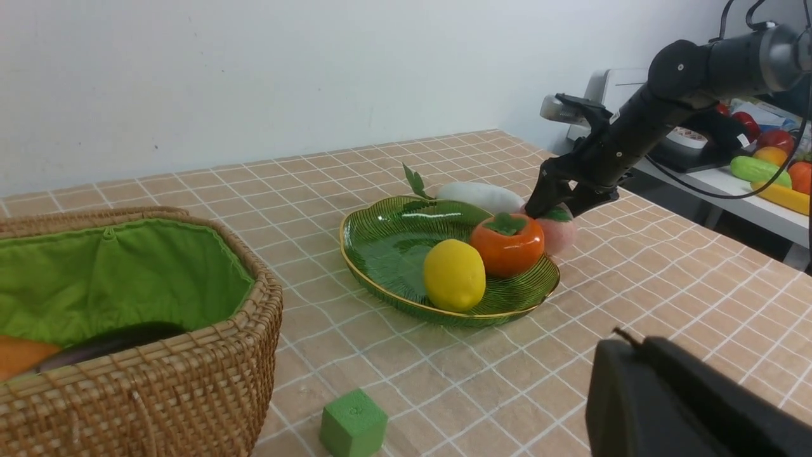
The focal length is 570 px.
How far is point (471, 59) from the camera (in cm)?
97.9
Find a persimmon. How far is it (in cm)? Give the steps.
Pixel: (505, 240)
Edge pixels: (494, 216), (526, 271)
Span in the image = sqrt((526 - 494)**2 + (271 - 216)**2) = 64 px
Actual span ~ 7.5 cm
Distance = focal length * actual span / span in the image = 570 * 7.5 / 64 = 66.8 cm
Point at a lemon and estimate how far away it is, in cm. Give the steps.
Pixel: (452, 264)
Edge pixels: (454, 239), (454, 311)
Span in the image = 311 - 239 = 72 px
Actual span ~ 7.2 cm
Distance = focal length * actual span / span in the image = 570 * 7.2 / 72 = 57.0 cm
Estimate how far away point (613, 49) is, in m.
1.244
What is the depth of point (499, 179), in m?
0.928
